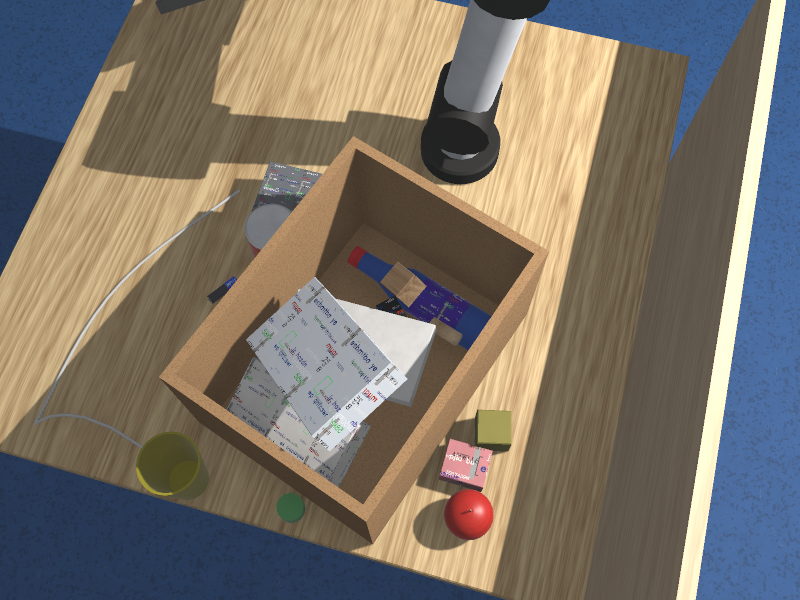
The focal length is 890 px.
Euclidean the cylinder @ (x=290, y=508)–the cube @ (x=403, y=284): 0.338m
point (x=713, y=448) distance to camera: 1.011m
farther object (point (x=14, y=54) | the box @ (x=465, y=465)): point (x=14, y=54)
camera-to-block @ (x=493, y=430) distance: 1.203m
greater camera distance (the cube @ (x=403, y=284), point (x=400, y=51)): point (x=400, y=51)
